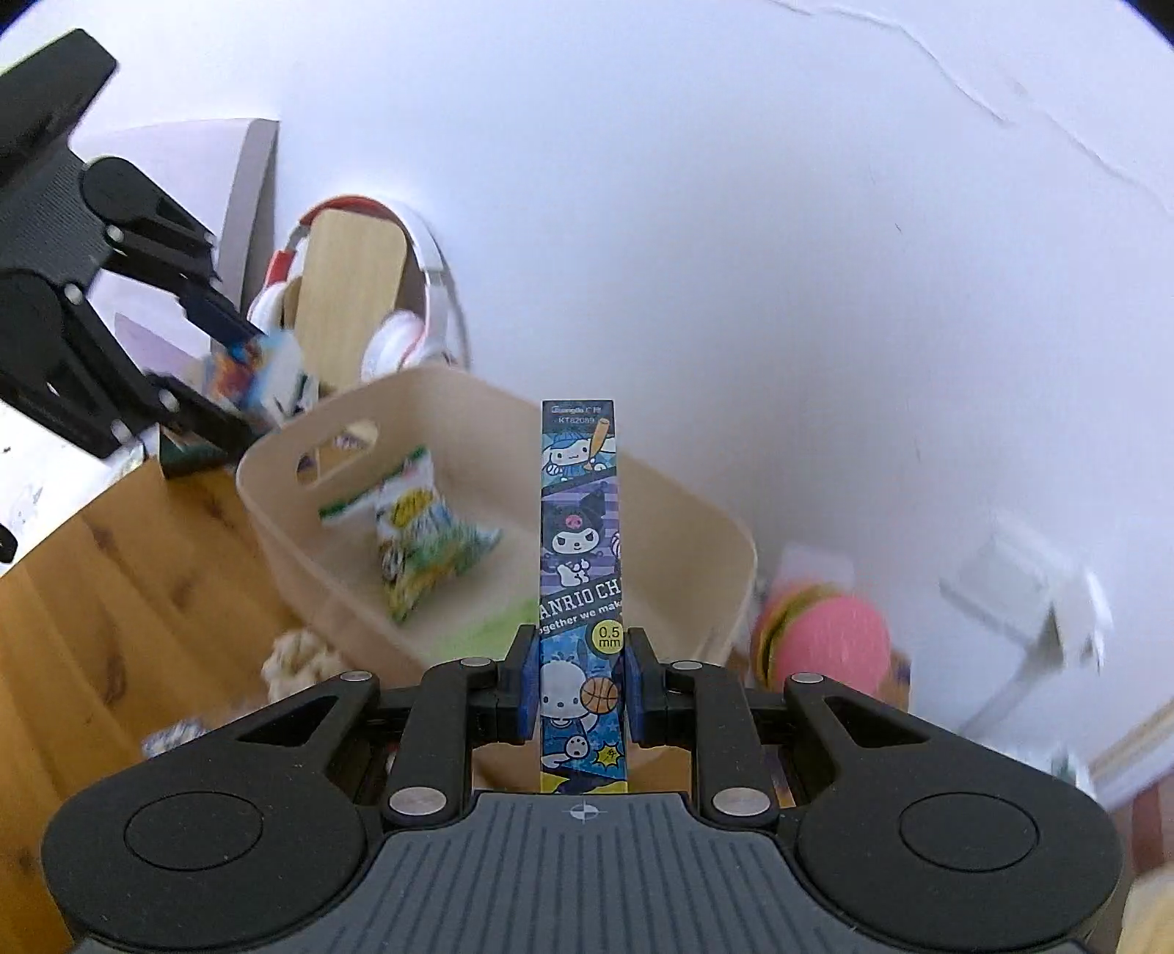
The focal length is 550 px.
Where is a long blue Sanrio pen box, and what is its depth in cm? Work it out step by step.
Pixel: (581, 558)
Opposite edges: (538, 598), (622, 596)
Size in pixels = sqrt((622 - 538)**2 + (598 - 596)**2) = 84 px
Real size ~ 1.9 cm
Depth = focal length * real size / size in pixels = 550 * 1.9 / 84 = 12.4 cm
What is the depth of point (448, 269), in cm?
45.5
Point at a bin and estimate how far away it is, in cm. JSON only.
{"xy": [705, 530], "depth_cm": 36.9}
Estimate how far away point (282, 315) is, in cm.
50.0
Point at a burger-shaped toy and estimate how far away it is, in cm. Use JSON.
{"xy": [823, 637], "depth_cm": 31.9}
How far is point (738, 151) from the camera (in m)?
0.303
